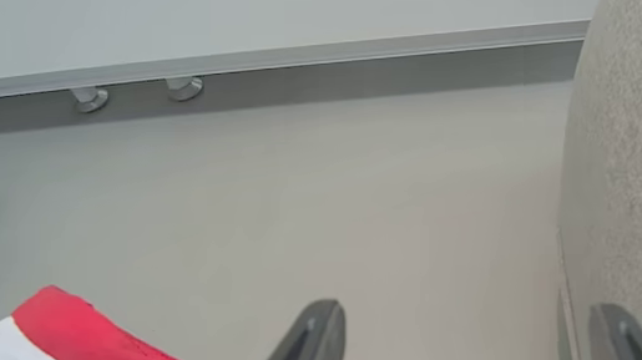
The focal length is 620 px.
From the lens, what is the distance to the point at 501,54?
67.2cm

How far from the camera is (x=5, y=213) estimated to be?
26.69 inches

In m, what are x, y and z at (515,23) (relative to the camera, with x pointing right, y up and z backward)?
(0.183, 0.148, -0.576)

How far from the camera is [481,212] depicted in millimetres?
527

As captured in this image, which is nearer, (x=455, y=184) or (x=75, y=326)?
(x=75, y=326)

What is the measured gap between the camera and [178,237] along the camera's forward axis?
59.6cm

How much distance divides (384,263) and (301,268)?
0.239ft

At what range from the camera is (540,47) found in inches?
26.15

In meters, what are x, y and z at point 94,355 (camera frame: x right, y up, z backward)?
(-0.097, -0.076, -0.278)

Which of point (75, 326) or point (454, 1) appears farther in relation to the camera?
point (454, 1)

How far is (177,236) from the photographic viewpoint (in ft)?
1.962

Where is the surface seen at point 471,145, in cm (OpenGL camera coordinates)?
(14.5, 3.5, -58.7)

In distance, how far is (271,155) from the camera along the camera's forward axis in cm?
64.4

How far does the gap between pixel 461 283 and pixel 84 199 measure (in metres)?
0.393

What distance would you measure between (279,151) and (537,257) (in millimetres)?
285

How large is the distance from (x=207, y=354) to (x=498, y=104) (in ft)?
1.201

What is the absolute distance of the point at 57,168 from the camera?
707 millimetres

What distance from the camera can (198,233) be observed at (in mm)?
594

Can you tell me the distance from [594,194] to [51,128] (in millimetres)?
665

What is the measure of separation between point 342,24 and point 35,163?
0.365 meters
